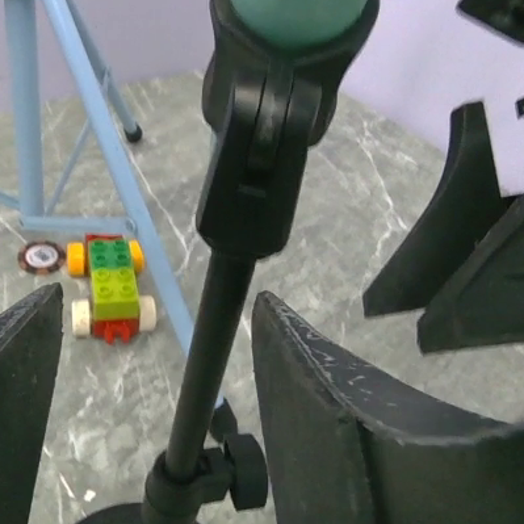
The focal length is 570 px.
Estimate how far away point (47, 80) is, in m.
0.684
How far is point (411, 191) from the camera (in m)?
0.641
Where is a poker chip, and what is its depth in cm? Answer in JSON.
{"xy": [40, 255], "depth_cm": 48.6}
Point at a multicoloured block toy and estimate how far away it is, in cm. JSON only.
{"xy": [117, 314], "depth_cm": 40.8}
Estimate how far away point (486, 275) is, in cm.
19.0
